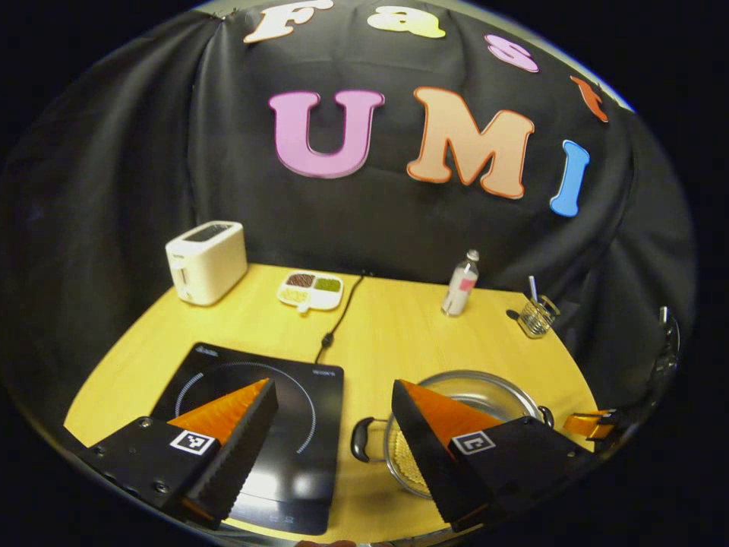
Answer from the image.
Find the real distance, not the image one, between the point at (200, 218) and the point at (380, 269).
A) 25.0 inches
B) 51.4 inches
A)
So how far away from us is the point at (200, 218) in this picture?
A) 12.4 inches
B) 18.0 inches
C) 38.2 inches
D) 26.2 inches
D)
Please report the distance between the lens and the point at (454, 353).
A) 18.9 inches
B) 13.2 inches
A)
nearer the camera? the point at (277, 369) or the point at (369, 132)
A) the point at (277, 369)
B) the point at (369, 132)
A)
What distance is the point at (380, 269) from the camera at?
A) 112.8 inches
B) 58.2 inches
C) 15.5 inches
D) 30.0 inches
D)
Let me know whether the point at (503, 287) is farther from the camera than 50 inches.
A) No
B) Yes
A)
